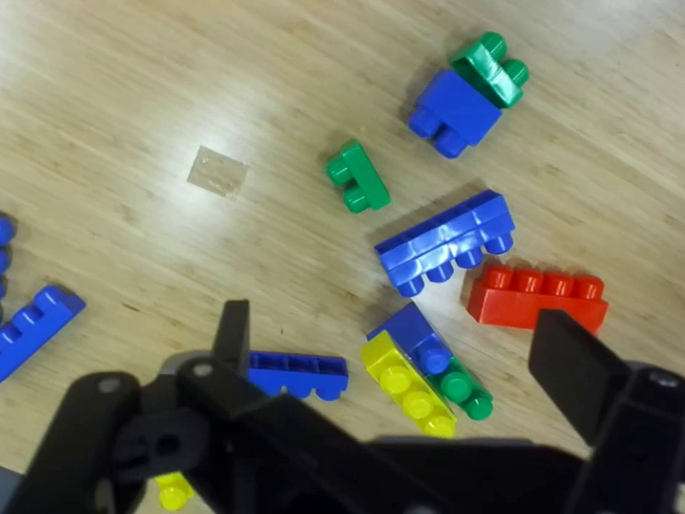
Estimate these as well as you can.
The estimated width of the wider blue brick at [444, 241] is 6 cm.
The real-world length of the wider blue brick at [444, 241] comes to approximately 13 cm.
The actual length of the small green brick at [352, 173] is close to 6 cm.
